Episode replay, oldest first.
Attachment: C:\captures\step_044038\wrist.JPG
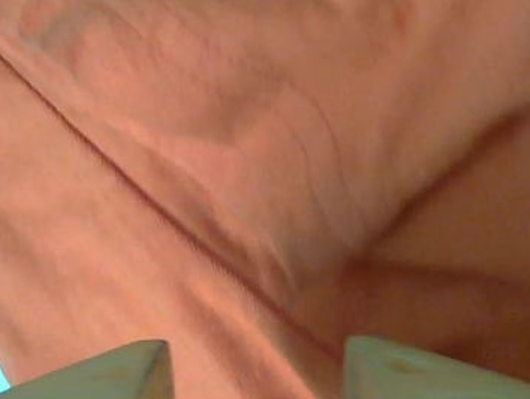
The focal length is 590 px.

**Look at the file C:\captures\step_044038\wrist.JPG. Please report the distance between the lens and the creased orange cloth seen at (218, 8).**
Around 12 centimeters

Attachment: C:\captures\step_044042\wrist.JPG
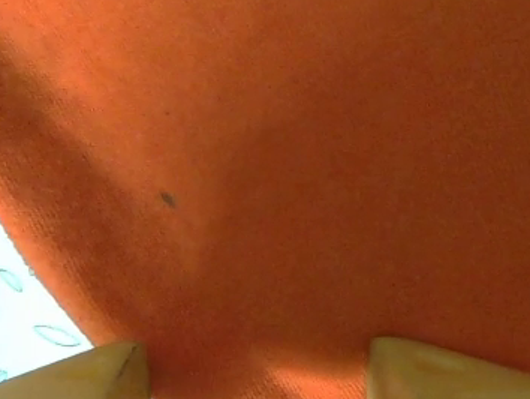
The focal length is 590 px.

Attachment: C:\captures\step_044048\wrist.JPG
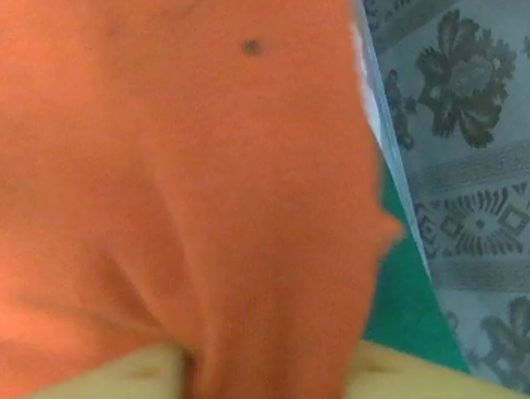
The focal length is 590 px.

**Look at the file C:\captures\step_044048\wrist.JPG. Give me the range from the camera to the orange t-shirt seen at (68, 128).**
Around 11 centimeters

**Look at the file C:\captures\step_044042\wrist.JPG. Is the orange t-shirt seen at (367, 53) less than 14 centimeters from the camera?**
Yes

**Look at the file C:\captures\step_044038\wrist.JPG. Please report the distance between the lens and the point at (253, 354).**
Around 13 centimeters

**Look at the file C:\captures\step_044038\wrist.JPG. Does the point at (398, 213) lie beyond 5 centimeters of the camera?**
Yes

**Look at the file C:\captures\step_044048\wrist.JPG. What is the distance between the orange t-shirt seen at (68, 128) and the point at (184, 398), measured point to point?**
Around 5 centimeters

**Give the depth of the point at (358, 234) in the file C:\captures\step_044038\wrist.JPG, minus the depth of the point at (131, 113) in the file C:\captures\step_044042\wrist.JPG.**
3 centimeters

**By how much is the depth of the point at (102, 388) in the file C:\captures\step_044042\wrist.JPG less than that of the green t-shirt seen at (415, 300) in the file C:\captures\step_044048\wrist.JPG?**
13 centimeters

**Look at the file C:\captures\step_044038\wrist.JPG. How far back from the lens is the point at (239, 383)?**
Around 13 centimeters

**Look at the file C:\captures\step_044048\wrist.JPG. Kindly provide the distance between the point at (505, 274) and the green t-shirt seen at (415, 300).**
Around 9 centimeters

